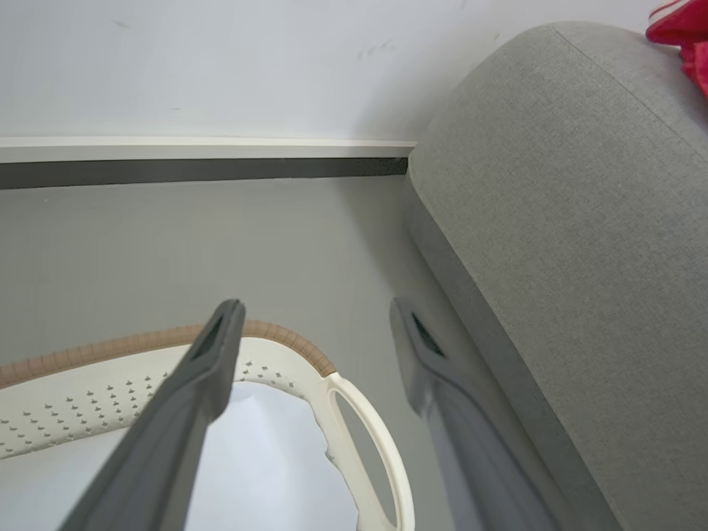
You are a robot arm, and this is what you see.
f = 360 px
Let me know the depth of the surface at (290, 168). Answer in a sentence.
Measured from the camera, the surface at (290, 168) is 567 mm away.
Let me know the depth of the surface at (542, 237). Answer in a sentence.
Measured from the camera, the surface at (542, 237) is 376 mm away.
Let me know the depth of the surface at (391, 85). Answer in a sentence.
Measured from the camera, the surface at (391, 85) is 534 mm away.
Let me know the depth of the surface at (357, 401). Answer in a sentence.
Measured from the camera, the surface at (357, 401) is 237 mm away.
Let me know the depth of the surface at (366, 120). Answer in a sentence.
Measured from the camera, the surface at (366, 120) is 572 mm away.
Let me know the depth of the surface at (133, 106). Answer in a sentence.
Measured from the camera, the surface at (133, 106) is 382 mm away.
